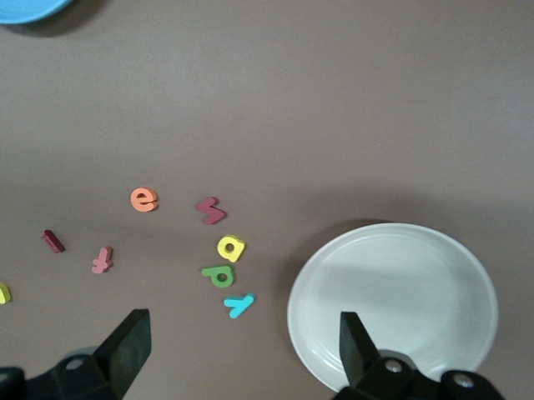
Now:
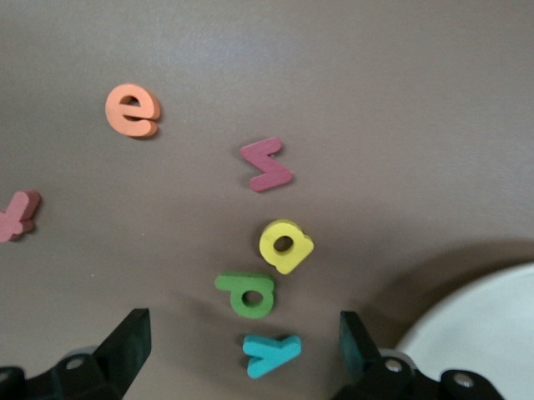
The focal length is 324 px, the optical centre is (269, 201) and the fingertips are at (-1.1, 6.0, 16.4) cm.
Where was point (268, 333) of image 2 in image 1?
[235, 293]
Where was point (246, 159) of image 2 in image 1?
[202, 210]
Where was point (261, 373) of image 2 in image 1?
[237, 315]
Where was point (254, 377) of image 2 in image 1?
[234, 317]
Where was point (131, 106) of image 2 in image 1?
[142, 197]
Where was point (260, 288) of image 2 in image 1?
[224, 271]
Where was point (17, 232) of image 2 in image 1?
[105, 267]
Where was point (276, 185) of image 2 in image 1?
[219, 219]
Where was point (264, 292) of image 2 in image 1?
[227, 273]
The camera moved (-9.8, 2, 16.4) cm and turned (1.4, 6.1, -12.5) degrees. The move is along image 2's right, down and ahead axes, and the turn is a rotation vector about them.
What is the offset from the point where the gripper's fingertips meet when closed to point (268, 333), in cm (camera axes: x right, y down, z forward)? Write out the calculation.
Match in image 1: (235, 293)
Lens distortion: small
With the camera's turn undone = (235, 293) rotated by (-1.4, -6.1, 12.5) degrees = (179, 290)
Parallax in x = 179 - 268 = -89 px
Pixels from centre = 179 - 269 = -90 px
Depth = (focal length * move right - pixels from centre * move ahead) / parallax = (324 * (-9.8) - (-90) * 16.4) / (-89) = (-3175.2 - (-1476)) / (-89) = -1699.2 / (-89) = 19.1 cm
Right of the camera = (x - centre x) * depth / focal length = (268 - 269) * 19.1 / 324 = -0.1 cm
Down from the camera = (y - centre y) * depth / focal length = (333 - 201) * 19.1 / 324 = 7.8 cm
Offset = (right, down, depth) - fingertips = (-0.1, 7.8, 19.1) - (-1.1, 6.0, 16.4) = (1.0, 1.8, 2.7) cm
Between the fingers? no
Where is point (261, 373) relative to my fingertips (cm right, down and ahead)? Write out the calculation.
Match in image 1: (237, 315)
Lens distortion: small
With the camera's turn undone = (237, 315) rotated by (-1.4, -6.1, 12.5) degrees = (176, 313)
Parallax in x = 176 - 261 = -85 px
Pixels from centre = 176 - 269 = -93 px
Depth = (focal length * move right - pixels from centre * move ahead) / parallax = (324 * (-9.8) - (-93) * 16.4) / (-85) = (-3175.2 - (-1525.2)) / (-85) = -1650 / (-85) = 19.4 cm
Right of the camera = (x - centre x) * depth / focal length = (261 - 269) * 19.4 / 324 = -0.5 cm
Down from the camera = (y - centre y) * depth / focal length = (373 - 201) * 19.4 / 324 = 10.3 cm
Offset = (right, down, depth) - fingertips = (-0.5, 10.3, 19.4) - (-1.1, 6.0, 16.4) = (0.6, 4.3, 3.0) cm
Between the fingers? no
